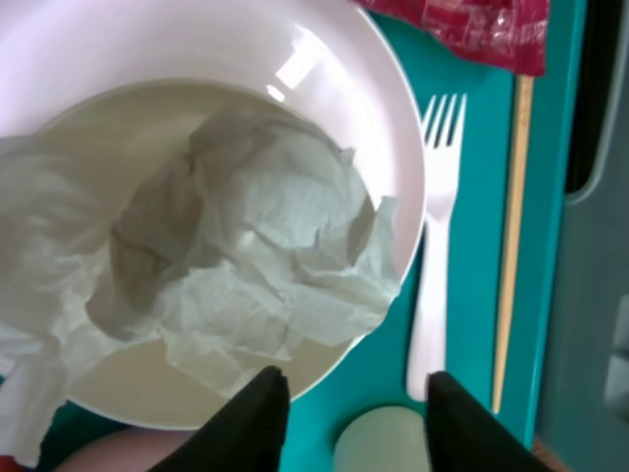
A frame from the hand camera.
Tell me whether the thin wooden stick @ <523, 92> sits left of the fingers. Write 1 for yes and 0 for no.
0

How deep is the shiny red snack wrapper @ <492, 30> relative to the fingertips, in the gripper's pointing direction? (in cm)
10.9 centimeters

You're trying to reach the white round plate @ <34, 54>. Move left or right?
left

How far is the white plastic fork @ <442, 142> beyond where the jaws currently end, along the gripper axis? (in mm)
118 millimeters

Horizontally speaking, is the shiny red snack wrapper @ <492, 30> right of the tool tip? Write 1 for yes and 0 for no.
1

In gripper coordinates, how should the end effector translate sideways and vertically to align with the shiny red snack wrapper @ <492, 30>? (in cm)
5.2 centimeters right / 7.2 centimeters up

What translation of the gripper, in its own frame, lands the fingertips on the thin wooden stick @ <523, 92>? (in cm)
7.6 centimeters right / 4.7 centimeters up / 13.2 centimeters forward

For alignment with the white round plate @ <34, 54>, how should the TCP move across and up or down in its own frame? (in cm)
10.7 centimeters left / 6.5 centimeters up

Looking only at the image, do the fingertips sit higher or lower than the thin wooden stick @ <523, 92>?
lower

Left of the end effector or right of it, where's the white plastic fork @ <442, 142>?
right

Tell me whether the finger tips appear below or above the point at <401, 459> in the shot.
above

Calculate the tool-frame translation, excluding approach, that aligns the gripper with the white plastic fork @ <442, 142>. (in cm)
3.8 centimeters right / 2.7 centimeters up

